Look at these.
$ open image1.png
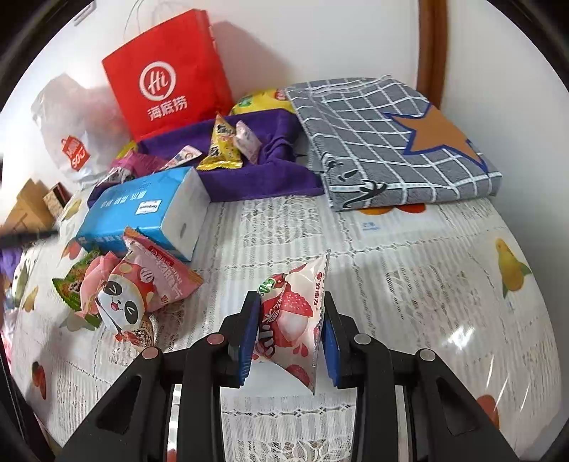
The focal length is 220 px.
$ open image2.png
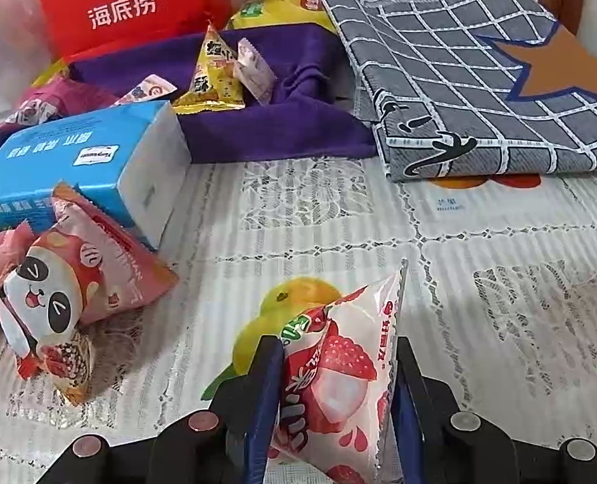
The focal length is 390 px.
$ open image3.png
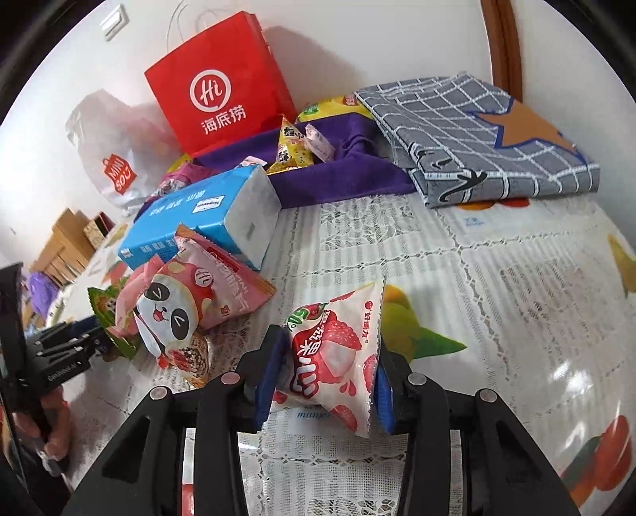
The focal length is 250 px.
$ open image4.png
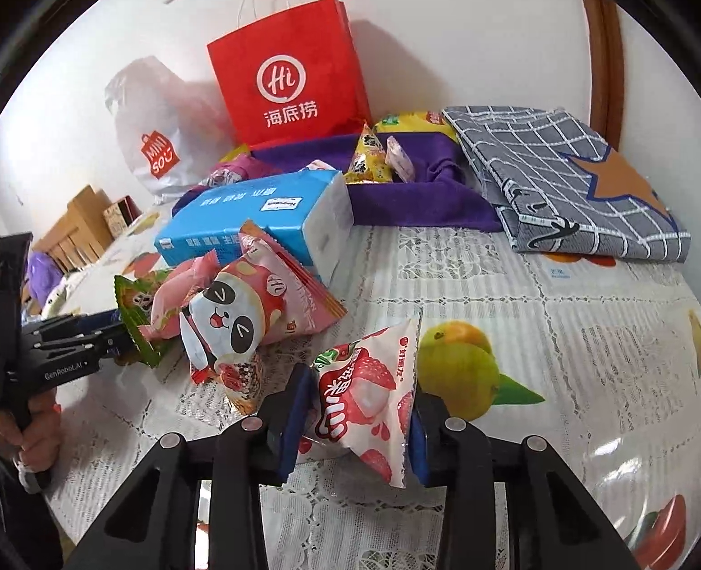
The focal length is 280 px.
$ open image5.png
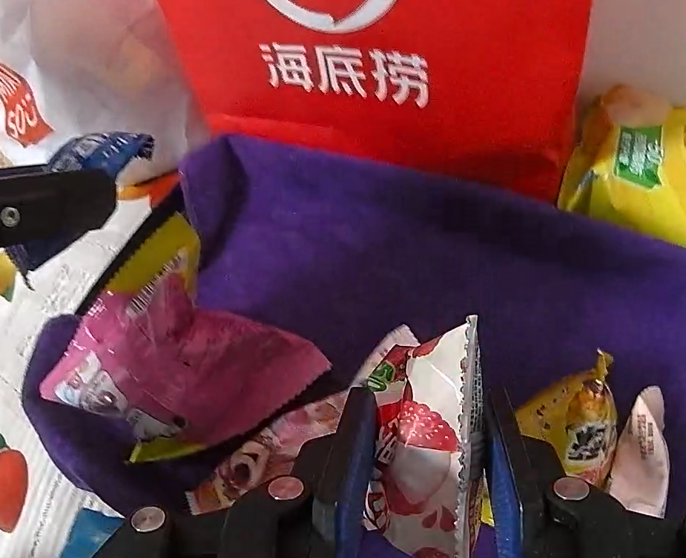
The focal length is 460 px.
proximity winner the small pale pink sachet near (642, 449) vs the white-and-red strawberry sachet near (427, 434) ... white-and-red strawberry sachet
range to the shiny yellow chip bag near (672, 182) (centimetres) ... 18.6
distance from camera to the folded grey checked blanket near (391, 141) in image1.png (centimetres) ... 25.3
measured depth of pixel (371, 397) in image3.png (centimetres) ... 7.9
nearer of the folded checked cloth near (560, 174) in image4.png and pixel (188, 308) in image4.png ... pixel (188, 308) in image4.png
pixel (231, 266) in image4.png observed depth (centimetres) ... 11.9
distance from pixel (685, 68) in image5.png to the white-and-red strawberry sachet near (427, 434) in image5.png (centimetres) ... 27.4
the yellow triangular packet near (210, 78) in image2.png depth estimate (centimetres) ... 29.8
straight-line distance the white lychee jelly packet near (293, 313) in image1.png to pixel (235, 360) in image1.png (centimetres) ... 3.8
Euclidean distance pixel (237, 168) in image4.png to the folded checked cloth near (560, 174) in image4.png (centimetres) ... 37.5
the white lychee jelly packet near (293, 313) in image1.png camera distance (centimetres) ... 9.8
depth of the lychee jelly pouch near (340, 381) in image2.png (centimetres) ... 9.7
